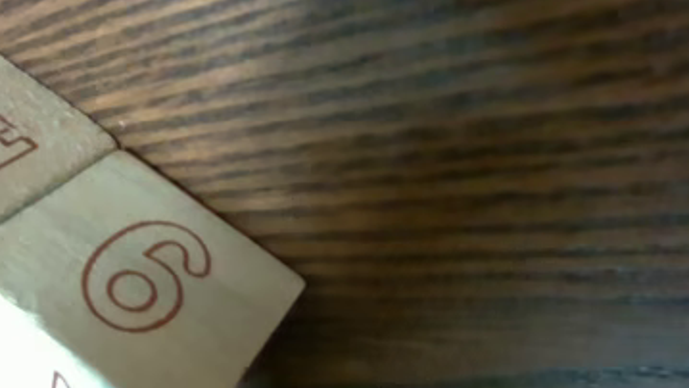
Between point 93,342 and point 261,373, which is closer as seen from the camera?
point 93,342

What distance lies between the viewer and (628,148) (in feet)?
0.198

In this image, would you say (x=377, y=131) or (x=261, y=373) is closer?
(x=377, y=131)

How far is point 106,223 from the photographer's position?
7.0cm

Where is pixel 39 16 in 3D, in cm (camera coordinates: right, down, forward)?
(-3.9, -2.3, 7.6)

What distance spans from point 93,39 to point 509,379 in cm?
6.5

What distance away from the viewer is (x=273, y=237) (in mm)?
79

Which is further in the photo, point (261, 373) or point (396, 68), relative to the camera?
point (261, 373)

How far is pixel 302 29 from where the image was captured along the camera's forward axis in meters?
0.065

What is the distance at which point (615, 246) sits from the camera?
0.065 meters

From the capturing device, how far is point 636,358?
70 mm

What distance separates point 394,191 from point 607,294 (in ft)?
0.078

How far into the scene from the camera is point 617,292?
6.7cm

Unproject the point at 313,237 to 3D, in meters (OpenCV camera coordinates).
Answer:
(-0.004, 0.005, 0.077)

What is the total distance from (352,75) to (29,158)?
3.9cm

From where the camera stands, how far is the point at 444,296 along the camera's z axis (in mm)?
74

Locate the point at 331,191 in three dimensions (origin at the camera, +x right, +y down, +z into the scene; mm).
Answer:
(-2, 0, 73)

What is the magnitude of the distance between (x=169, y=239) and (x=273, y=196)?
0.014 metres

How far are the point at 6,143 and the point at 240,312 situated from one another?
0.114 ft

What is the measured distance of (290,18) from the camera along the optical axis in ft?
0.214
